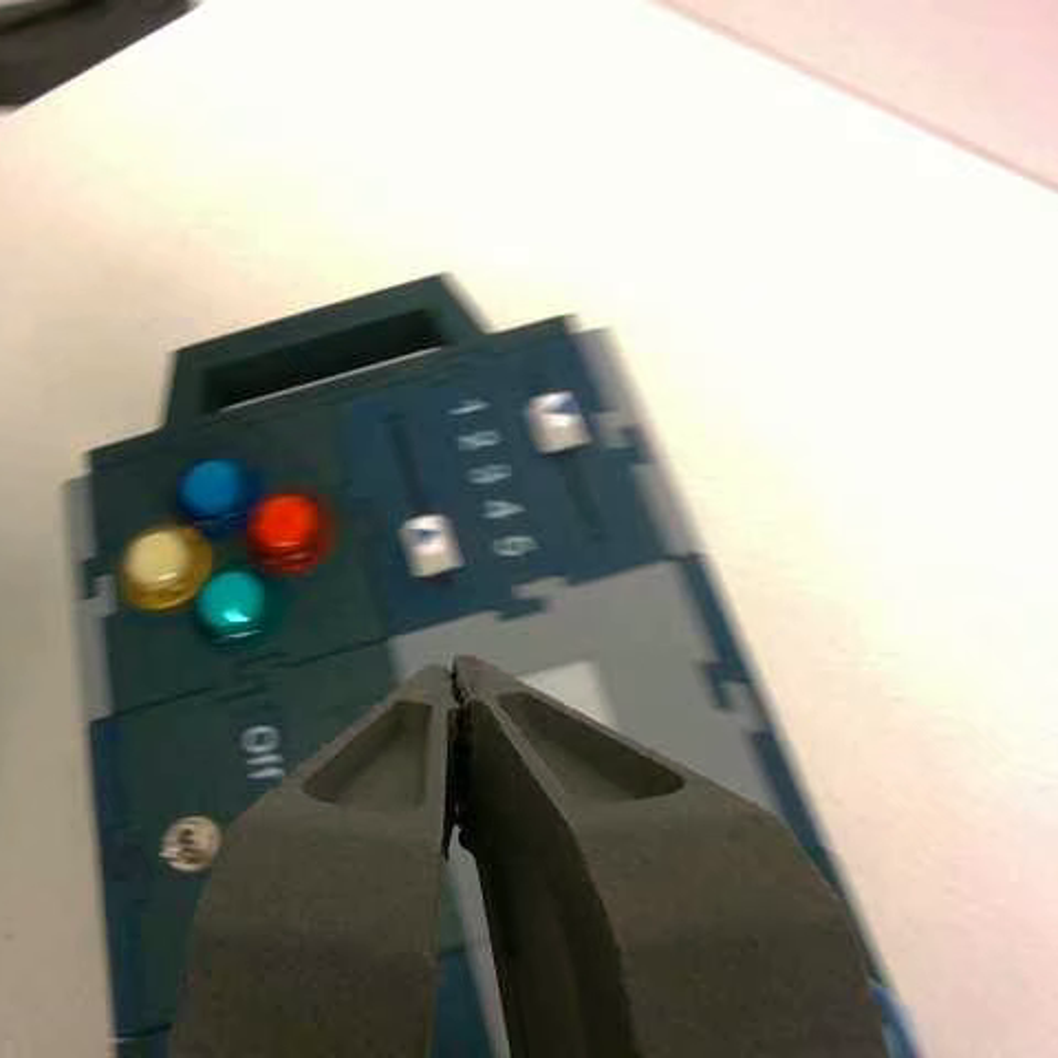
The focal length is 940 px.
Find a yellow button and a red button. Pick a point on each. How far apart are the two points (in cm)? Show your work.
Yellow button: pixel (168, 552), depth ≈ 33.3 cm
Red button: pixel (285, 519), depth ≈ 33.2 cm
Difference in the image plane ≈ 4.3 cm
Depth difference = 33.3 − 33.2 = 0.1 cm
Straight-line distance = √(difference in the image plane² + depth difference²) = √(4.3² + 0.1²) = 4.3 cm
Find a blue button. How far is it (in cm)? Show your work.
Pixel: (221, 483)
Edge pixels: (188, 467), (243, 515)
Size in pixels = √((243 − 188)² + (515 − 467)²) = 73 px
Real size ≈ 2.8 cm
Depth = focal length × real size / size in pixels = 940 × 2.8 / 73 = 36.1 cm
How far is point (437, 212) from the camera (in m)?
0.509
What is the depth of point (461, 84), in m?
0.550
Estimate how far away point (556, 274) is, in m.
0.480
